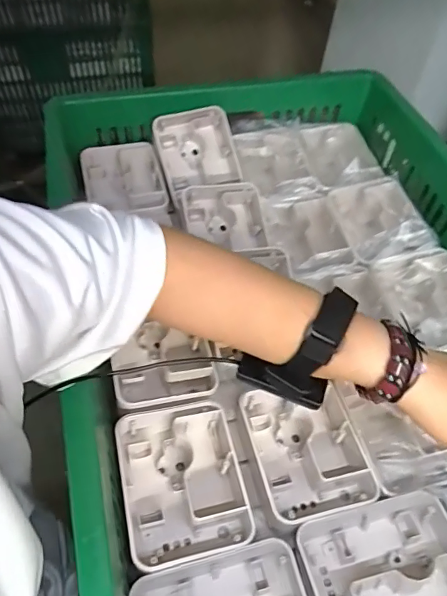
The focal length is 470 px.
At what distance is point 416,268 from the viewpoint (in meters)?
0.547

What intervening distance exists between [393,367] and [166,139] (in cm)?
45.1

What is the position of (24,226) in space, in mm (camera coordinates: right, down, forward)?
(-106, -38, 248)

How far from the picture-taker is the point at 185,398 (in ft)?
1.443

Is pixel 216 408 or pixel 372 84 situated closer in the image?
pixel 216 408

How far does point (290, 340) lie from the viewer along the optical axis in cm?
32.8

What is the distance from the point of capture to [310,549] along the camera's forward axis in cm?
40.4

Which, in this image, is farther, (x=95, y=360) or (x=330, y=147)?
(x=330, y=147)

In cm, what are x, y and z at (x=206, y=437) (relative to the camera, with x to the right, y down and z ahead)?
(-1.6, 13.4, 44.7)

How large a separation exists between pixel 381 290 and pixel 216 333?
29.0 centimetres

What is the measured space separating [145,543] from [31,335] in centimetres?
22.7

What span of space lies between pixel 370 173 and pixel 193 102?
0.259m

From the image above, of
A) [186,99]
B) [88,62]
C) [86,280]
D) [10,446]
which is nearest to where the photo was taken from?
[86,280]

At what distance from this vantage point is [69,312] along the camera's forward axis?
10.44 inches

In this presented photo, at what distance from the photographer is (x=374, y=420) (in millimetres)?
484

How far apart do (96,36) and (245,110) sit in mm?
845

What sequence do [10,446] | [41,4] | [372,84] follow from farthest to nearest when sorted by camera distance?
1. [41,4]
2. [372,84]
3. [10,446]

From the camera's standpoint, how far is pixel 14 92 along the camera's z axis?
1317 mm

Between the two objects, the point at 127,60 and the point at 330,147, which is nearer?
the point at 330,147

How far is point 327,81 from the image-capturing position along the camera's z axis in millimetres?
641

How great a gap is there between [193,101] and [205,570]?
1.713 feet

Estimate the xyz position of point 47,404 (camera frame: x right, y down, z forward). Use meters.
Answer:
(-0.136, 0.082, 0.361)

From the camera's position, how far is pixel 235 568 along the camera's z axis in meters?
0.386
